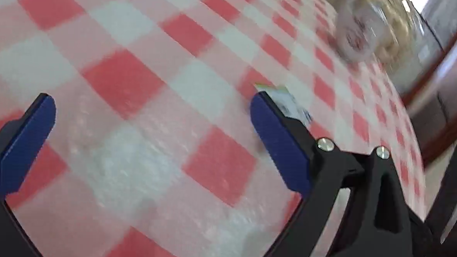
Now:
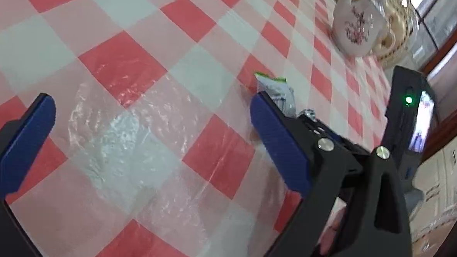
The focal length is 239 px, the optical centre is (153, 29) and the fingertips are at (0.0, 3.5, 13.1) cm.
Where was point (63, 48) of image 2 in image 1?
[66, 64]
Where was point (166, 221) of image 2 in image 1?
[167, 230]
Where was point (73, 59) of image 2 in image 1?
[75, 74]
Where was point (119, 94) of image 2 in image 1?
[120, 108]
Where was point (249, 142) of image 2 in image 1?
[251, 151]
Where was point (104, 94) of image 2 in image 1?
[106, 108]
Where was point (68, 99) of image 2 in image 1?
[70, 112]
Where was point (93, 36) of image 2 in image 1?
[94, 53]
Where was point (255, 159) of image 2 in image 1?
[258, 168]
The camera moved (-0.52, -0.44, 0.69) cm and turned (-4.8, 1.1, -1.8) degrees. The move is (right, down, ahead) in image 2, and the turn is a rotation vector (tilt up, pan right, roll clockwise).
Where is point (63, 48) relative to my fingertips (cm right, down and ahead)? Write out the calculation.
Same point in image 1: (66, 64)
Lens distortion: small
Without the rotation = (66, 64) rotated by (4.8, -1.1, 1.8) degrees = (61, 41)
Parallax in y = 41 - 48 = -7 px, too small to triangulate
Depth by eye ≈ 18.1 cm
Right of the camera ≈ -7.2 cm
Down from the camera ≈ 1.6 cm
Offset = (right, down, depth) - fingertips = (-7.2, 1.6, 18.1) - (0.0, 3.5, 13.1) = (-7.2, -1.9, 5.0) cm
Would closing now pinch that exact spot? no
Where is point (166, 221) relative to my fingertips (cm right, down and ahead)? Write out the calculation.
Same point in image 1: (167, 230)
Lens distortion: too large to triangulate
Depth by eye ≈ 11.8 cm
Right of the camera ≈ 0.9 cm
Down from the camera ≈ 12.5 cm
Offset = (right, down, depth) - fingertips = (0.9, 12.5, 11.8) - (0.0, 3.5, 13.1) = (0.9, 9.0, -1.3) cm
Would closing now pinch that exact spot? no
